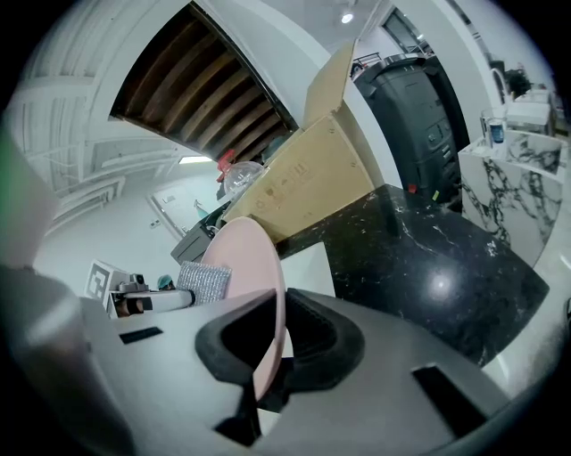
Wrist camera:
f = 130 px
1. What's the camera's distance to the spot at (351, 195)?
Looks like 437 millimeters.
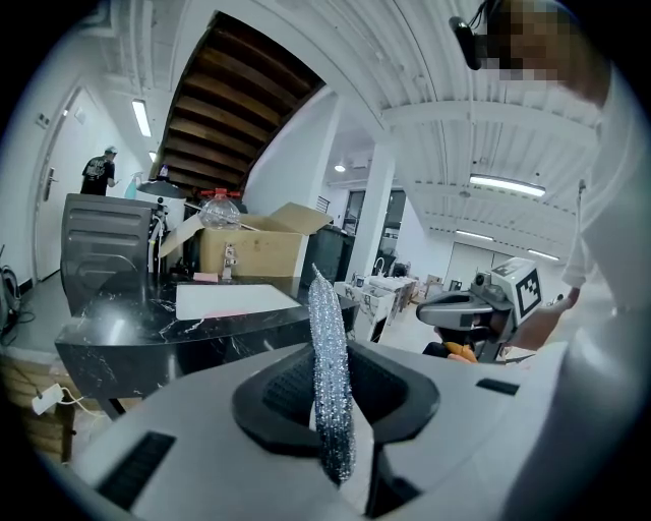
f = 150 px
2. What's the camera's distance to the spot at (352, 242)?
Looks like 1957 millimeters.
